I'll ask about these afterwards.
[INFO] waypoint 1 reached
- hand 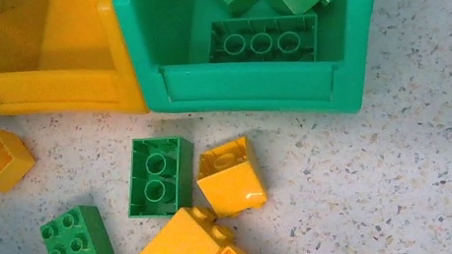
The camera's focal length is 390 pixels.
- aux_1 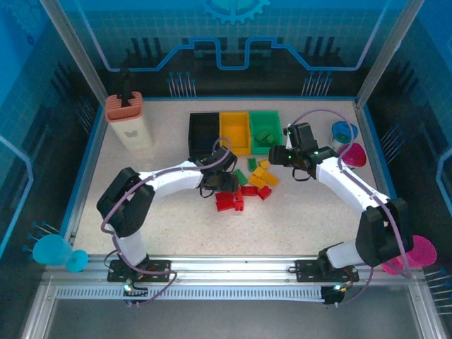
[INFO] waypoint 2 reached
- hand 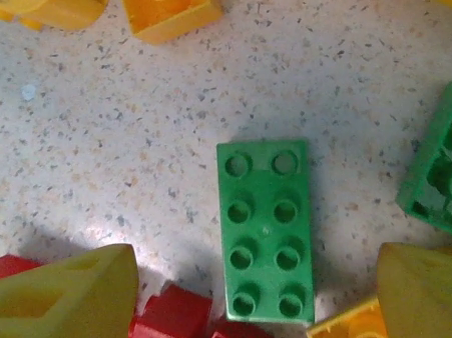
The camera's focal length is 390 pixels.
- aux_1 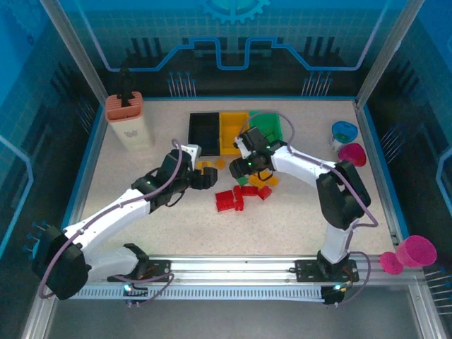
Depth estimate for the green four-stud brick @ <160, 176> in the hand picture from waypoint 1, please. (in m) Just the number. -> 0.238
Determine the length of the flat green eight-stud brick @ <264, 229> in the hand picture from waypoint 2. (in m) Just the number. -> 0.064
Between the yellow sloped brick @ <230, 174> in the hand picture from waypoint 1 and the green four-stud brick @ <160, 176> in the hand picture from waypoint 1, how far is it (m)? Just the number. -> 0.053
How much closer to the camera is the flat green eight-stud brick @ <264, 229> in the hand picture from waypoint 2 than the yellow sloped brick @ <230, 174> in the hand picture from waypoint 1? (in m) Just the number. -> 0.074
